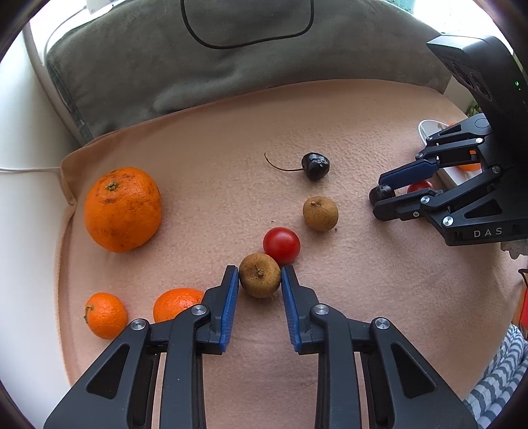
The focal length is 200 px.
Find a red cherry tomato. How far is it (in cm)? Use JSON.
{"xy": [281, 246], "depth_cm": 12.9}
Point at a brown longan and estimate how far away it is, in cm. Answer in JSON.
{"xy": [260, 275], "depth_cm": 11.4}
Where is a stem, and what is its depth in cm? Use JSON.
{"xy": [283, 169], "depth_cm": 17.8}
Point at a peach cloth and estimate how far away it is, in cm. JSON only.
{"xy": [214, 125], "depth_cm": 21.6}
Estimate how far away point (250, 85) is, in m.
0.22
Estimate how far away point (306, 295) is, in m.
0.09
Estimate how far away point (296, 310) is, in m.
0.08
